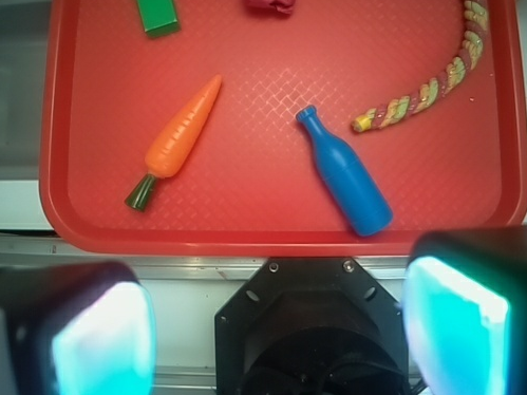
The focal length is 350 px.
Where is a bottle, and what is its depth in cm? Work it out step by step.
Location: (346, 179)
Opposite edges: (303, 109), (380, 232)
Size in the image = sqrt((380 - 303)^2 + (232 - 109)^2) = 145 px
Real size ≈ 12.2 cm
Depth = focal length * real size / size in the image = 350 * 12.2 / 145 = 29.4 cm
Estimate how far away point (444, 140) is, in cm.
31.4
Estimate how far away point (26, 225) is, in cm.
32.4
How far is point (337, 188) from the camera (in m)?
0.29
